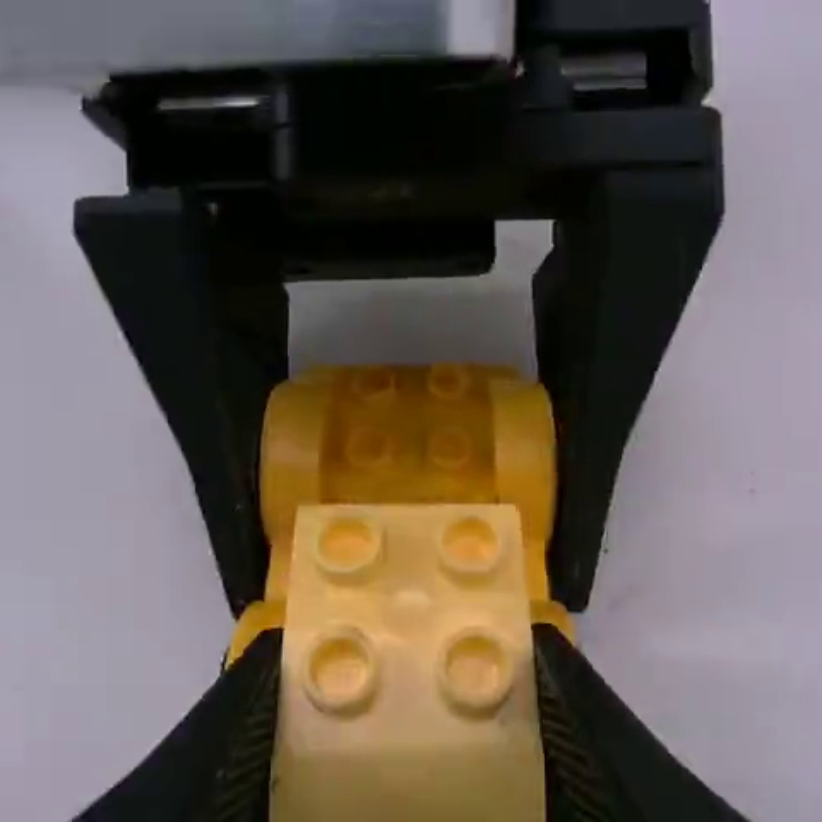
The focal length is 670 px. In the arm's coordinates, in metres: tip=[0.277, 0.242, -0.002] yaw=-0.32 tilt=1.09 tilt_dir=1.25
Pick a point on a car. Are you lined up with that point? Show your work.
Car: pixel (413, 449)
Spot straight below the gripper: (414, 665)
Error right in the image ~ -0.001 m
Error up in the image ~ 0.043 m
Image right, in the arm's axes = (cos(yaw), sin(yaw)) = (cos(-0.32), sin(-0.32)) = (0.949, -0.315)
Image up, in the arm's axes = (-sin(yaw), cos(yaw)) = (0.315, 0.949)
Move = error right * image right + error up * image up = -0.001 * (0.949, -0.315) + 0.043 * (0.315, 0.949) = (0.013, 0.041) m
New position = tip + move = (0.277, 0.242) + (0.013, 0.041) = (0.290, 0.283) m
Length of the move = sqrt(0.013**2 + 0.041**2) = 0.043 m
Lined up (within 0.02 m)? 0.043 >= 0.02, so no
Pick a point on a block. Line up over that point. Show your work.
Block: pixel (410, 730)
Spot straight below the gripper: (414, 665)
Error right in the image ~ -0.001 m
Error up in the image ~ -0.011 m
Image right, in the arm's axes = (cos(yaw), sin(yaw)) = (cos(-0.32), sin(-0.32)) = (0.949, -0.315)
Image up, in the arm's axes = (-sin(yaw), cos(yaw)) = (0.315, 0.949)
Move = error right * image right + error up * image up = -0.001 * (0.949, -0.315) + (-0.011) * (0.315, 0.949) = (-0.004, -0.010) m
New position = tip + move = (0.277, 0.242) + (-0.004, -0.010) = (0.273, 0.232) m
Length of the move = sqrt((-0.004)**2 + (-0.010)**2) = 0.011 m
Lined up before the move (within 0.02 m)? 0.011 < 0.02, so yes
